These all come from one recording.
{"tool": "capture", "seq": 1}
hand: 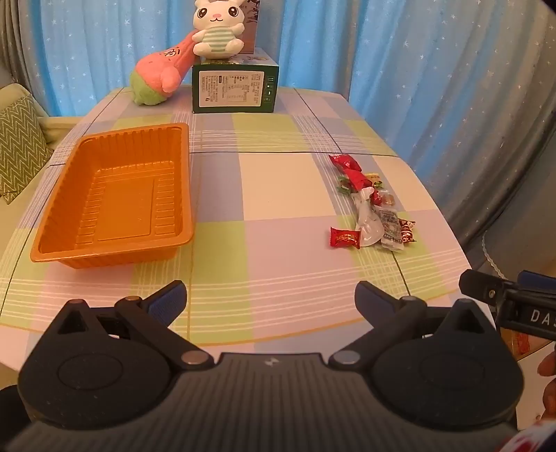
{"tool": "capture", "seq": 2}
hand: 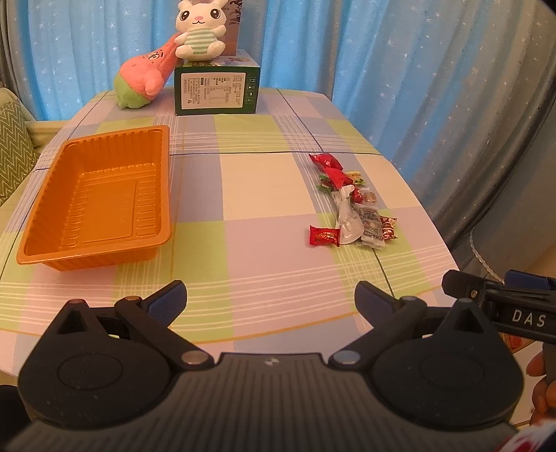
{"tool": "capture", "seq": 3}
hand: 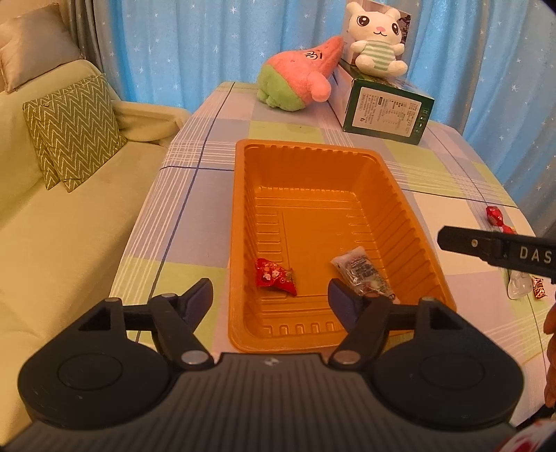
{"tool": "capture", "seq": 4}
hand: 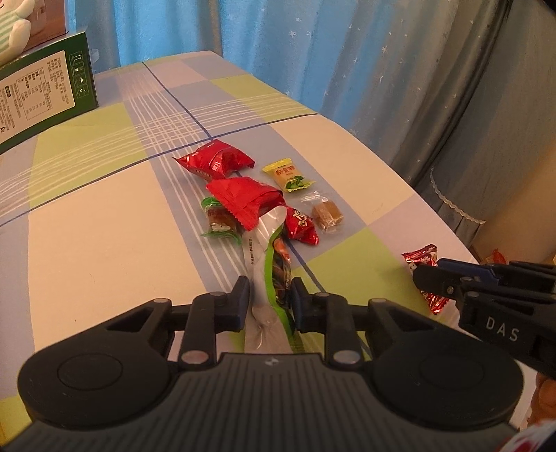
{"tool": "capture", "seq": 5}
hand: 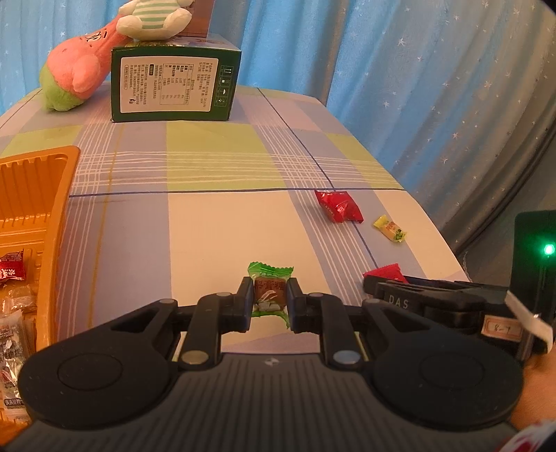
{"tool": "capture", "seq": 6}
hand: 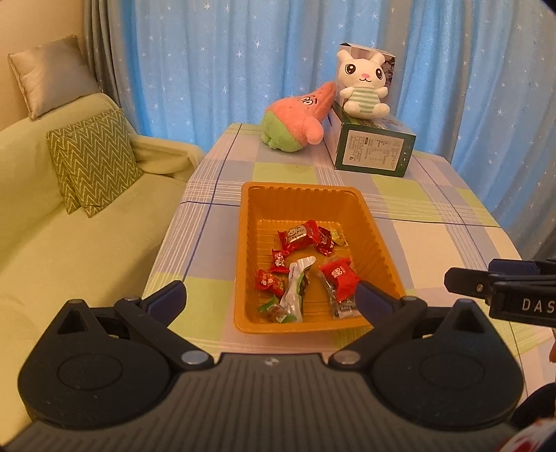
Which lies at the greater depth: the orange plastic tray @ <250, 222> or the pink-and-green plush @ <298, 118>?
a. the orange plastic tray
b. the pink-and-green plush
b. the pink-and-green plush
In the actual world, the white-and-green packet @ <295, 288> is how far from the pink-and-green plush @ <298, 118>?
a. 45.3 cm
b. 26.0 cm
a. 45.3 cm
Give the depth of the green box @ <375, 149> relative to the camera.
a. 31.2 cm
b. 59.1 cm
b. 59.1 cm
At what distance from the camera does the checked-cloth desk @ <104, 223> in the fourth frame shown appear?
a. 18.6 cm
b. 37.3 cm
a. 18.6 cm
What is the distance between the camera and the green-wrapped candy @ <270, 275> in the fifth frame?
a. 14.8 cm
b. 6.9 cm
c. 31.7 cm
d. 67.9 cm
a. 14.8 cm
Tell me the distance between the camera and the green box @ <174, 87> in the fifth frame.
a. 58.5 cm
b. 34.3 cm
b. 34.3 cm
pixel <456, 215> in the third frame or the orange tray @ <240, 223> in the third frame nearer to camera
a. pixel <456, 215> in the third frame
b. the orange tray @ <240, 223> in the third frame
b. the orange tray @ <240, 223> in the third frame
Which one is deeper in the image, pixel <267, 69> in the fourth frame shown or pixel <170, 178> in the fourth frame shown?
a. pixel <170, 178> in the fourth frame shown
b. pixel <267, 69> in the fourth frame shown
b. pixel <267, 69> in the fourth frame shown
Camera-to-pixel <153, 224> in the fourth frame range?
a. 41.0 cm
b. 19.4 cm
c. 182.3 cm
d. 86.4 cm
b. 19.4 cm
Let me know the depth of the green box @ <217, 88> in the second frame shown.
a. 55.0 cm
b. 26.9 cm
a. 55.0 cm
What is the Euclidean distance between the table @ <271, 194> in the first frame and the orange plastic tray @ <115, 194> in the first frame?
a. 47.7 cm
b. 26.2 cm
b. 26.2 cm
